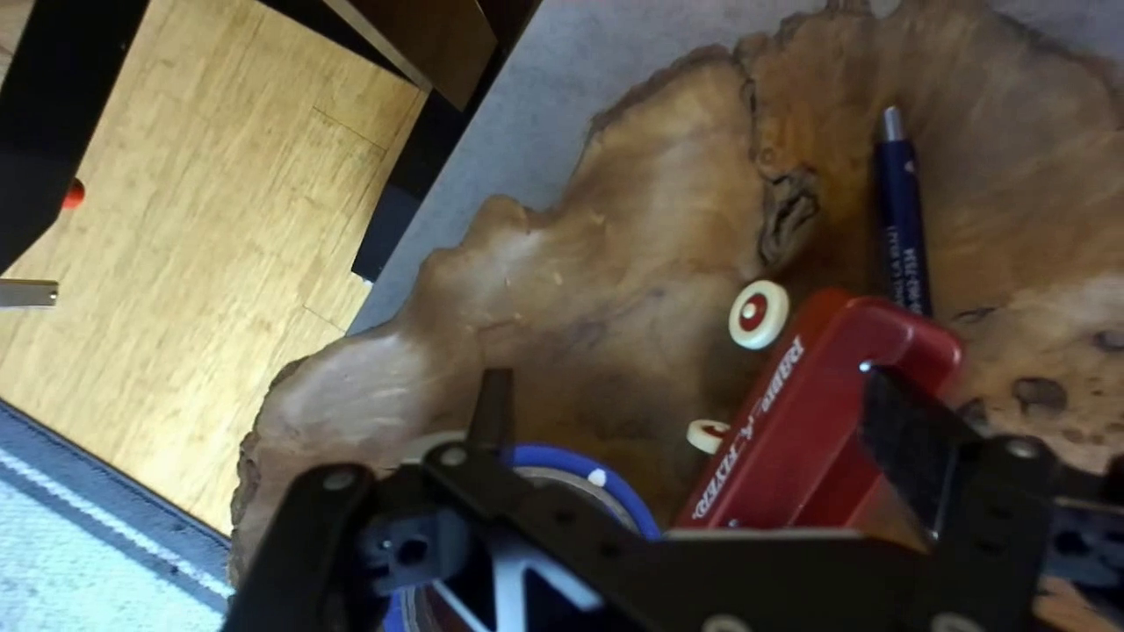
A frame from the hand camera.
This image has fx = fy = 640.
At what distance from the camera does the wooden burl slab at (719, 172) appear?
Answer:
Approximately 19.6 cm
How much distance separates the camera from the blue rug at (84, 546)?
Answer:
Approximately 122.8 cm
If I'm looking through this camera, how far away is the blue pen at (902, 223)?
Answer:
Approximately 19.2 cm
